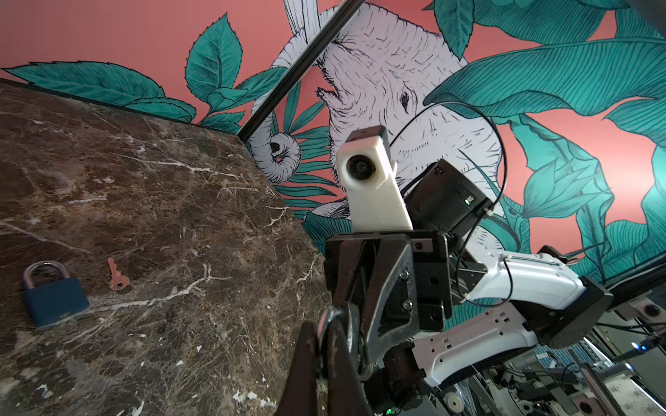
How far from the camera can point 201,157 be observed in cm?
58.1

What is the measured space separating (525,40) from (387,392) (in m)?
0.830

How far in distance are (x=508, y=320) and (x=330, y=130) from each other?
64.1 cm

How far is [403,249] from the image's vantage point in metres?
0.165

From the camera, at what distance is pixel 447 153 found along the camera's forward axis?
680 millimetres

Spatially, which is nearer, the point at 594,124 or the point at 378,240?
the point at 378,240

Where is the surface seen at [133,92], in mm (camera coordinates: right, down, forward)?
(-421, -221, 511)

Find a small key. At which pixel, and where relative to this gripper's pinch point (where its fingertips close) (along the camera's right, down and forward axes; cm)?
(117, 279), offset (-26.2, 4.2, 20.0)

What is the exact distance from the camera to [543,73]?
1.924 ft

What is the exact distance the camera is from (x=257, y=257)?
0.518m

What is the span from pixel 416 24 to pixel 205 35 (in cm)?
56.9

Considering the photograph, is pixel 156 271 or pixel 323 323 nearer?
pixel 323 323

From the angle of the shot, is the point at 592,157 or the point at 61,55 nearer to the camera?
the point at 61,55

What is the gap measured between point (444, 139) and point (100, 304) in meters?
0.781

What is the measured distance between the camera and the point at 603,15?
53.8 cm

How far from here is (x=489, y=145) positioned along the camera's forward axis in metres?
0.644

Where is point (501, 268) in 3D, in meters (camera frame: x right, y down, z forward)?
(0.234, 0.085, 0.313)

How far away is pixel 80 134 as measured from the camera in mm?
376
